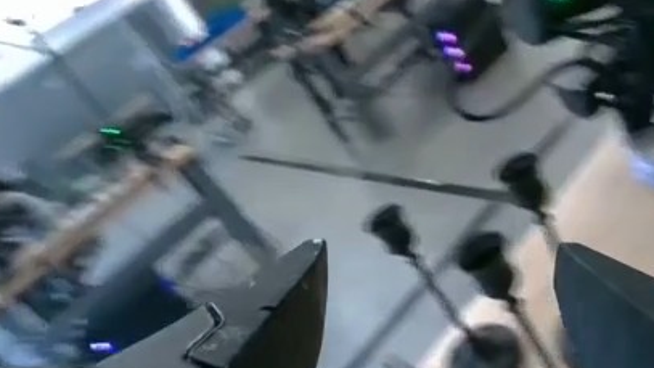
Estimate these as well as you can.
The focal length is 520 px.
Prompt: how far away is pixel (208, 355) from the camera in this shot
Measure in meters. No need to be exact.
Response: 0.06 m

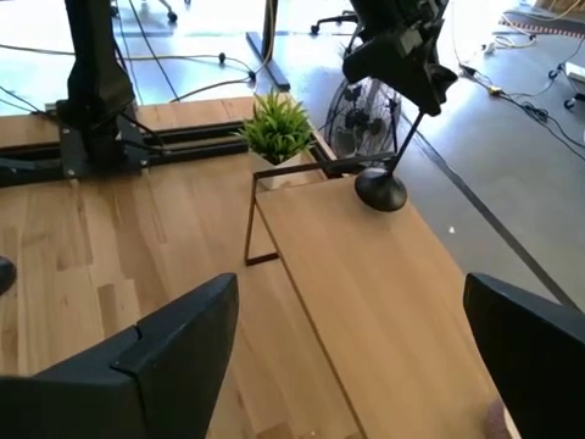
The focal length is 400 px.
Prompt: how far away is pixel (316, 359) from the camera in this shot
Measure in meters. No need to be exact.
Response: 0.51 m

